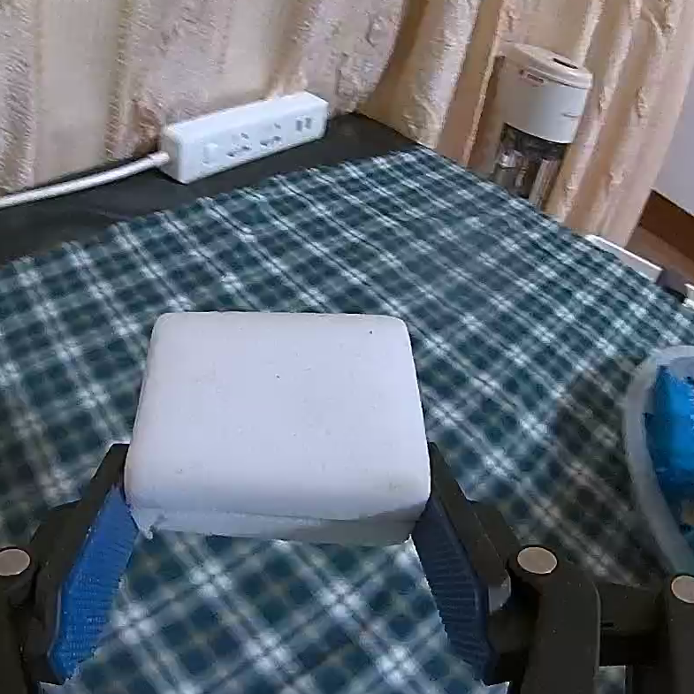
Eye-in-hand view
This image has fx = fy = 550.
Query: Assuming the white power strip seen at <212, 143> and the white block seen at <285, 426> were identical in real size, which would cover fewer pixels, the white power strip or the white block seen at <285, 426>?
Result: the white power strip
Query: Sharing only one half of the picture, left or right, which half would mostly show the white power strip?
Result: left
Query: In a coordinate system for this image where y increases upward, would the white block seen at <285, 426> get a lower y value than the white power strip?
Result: yes
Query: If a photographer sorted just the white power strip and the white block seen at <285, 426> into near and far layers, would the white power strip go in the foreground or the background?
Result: the background
